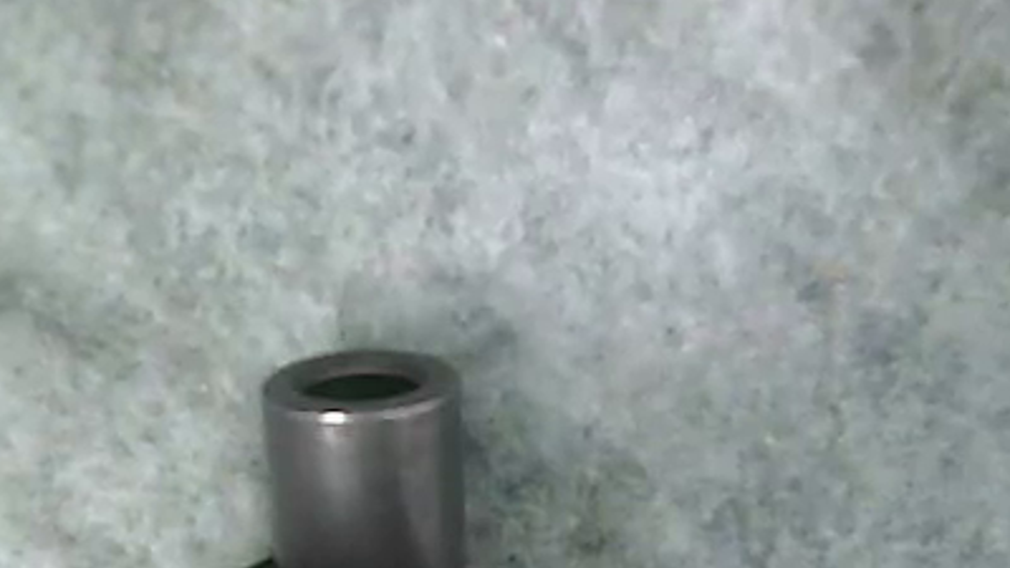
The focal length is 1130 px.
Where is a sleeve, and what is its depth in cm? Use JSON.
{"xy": [367, 496], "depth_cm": 10.2}
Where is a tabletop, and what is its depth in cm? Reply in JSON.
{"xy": [842, 195], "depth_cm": 11.5}
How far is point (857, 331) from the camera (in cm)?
11.9
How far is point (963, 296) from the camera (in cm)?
11.9
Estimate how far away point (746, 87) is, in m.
0.112
